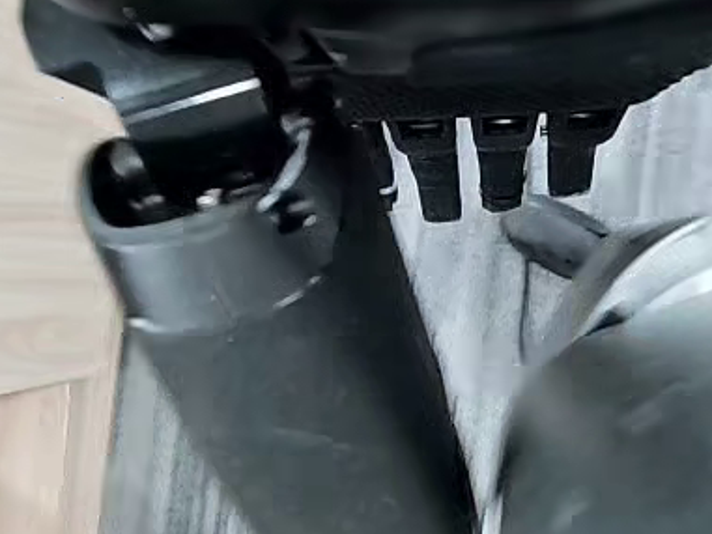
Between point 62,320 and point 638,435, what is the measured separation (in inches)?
20.48

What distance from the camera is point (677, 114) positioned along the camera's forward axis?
0.516m

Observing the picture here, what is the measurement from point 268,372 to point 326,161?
24mm

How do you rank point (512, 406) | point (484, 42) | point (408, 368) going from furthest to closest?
point (512, 406) → point (408, 368) → point (484, 42)

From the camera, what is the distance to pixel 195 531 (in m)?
0.625

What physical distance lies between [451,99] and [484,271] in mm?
512

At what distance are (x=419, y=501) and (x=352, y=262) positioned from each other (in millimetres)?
37

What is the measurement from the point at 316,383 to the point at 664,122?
572mm

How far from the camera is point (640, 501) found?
0.067m

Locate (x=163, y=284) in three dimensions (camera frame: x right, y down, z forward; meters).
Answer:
(-0.018, 0.002, 0.058)

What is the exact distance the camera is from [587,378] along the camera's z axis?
3.47 inches

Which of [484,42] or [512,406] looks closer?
[484,42]

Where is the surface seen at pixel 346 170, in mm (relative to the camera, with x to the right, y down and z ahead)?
(-1, -10, 59)

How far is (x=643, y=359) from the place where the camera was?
85 millimetres

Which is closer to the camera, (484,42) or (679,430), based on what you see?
(484,42)

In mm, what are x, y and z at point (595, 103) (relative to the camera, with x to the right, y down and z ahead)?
(29, -20, 66)

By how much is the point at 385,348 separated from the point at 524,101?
0.109 ft

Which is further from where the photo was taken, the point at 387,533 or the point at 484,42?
the point at 387,533

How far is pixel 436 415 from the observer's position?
0.076 metres

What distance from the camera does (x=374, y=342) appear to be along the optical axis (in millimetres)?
65

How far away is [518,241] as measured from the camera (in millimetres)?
548

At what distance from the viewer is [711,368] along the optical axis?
78mm

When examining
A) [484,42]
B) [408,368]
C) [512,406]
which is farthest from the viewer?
[512,406]
